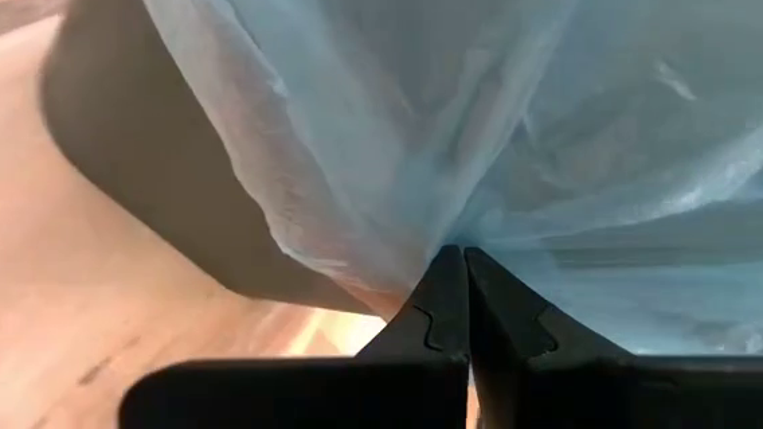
<question>What planar move lines the claw up with the bag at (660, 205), no forward motion? Answer in a sentence.</question>
<answer>Relative to where the gripper currently aims, the bag lies 4.8 centimetres to the right and 1.5 centimetres up.</answer>
